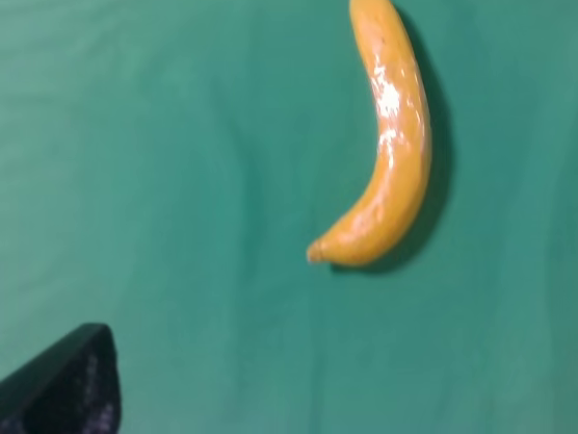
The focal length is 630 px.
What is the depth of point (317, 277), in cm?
39.1
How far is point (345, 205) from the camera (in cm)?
39.5
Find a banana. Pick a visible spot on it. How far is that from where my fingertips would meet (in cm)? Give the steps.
Where the fingertips would meet: pixel (355, 349), depth ≈ 12.0 cm
Banana: pixel (377, 221), depth ≈ 36.5 cm
Forward = object depth − fingertip depth = 36.5 − 12.0 = 24.5 cm
Right of the fingertips ≈ 2.3 cm
Down from the fingertips ≈ -1.2 cm
Distance = √(forward² + right² + down²) = √(24.5² + 2.3² + (-1.2)²) = 24.6 cm
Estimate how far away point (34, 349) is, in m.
0.42
